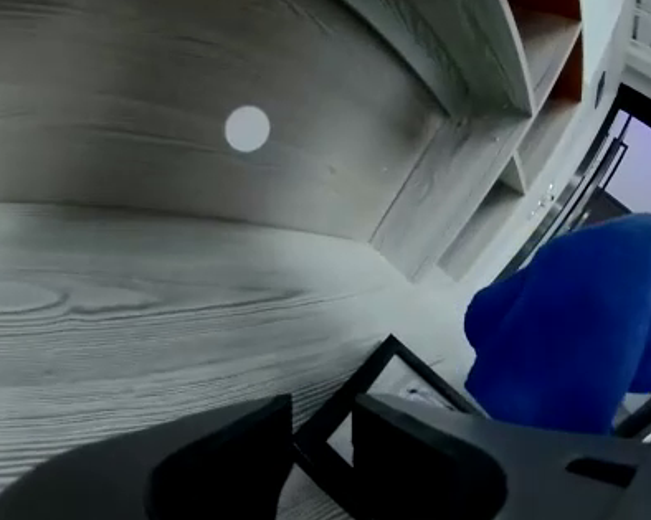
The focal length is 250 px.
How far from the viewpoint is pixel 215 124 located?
224mm

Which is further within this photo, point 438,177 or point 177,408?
point 438,177

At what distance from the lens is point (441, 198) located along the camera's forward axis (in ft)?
1.272

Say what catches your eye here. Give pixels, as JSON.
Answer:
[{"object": "cloth", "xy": [584, 322]}]

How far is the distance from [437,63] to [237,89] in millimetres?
269

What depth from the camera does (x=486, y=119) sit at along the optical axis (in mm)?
332

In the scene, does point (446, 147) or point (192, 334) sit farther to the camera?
point (446, 147)

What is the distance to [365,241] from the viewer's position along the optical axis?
0.486 meters

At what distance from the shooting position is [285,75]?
22.8 centimetres

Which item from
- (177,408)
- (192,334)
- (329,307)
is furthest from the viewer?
(329,307)

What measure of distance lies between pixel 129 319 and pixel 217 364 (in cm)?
6.2

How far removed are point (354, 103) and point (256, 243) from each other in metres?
0.213

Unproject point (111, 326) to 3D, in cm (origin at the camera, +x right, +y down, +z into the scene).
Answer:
(-12.7, 3.7, 11.8)

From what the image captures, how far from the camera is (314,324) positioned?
20.8 centimetres

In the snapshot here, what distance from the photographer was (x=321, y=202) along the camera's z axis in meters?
0.367

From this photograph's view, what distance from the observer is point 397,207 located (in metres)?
0.449

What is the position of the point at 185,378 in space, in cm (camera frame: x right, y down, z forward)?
(-7.7, 6.4, 11.7)

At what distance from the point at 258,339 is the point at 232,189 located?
0.615ft
